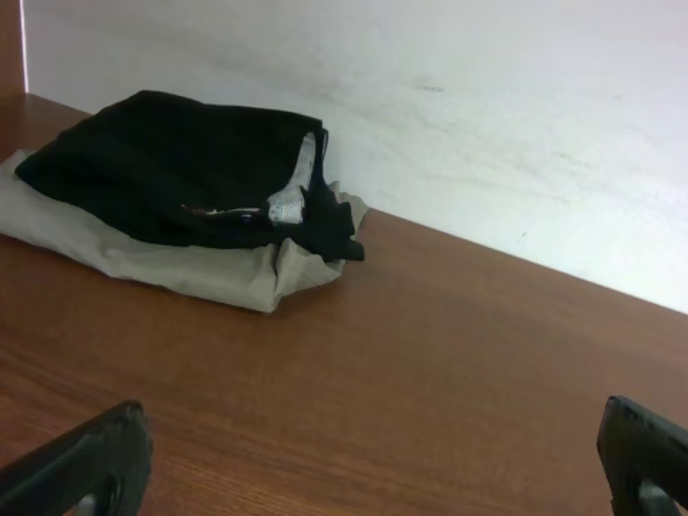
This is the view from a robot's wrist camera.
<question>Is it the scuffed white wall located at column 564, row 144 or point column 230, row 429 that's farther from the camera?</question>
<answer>The scuffed white wall located at column 564, row 144 is farther.</answer>
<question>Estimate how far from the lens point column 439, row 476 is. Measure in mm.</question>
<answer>Roughly 294 mm.</answer>
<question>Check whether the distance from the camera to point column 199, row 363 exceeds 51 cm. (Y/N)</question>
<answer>N.</answer>
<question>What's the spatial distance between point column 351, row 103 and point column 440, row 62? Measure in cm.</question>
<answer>About 11.8 cm apart.</answer>
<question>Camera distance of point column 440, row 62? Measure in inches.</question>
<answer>It's roughly 21.1 in from the lens.</answer>
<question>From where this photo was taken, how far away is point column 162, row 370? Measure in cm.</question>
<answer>It's 31.7 cm away.</answer>
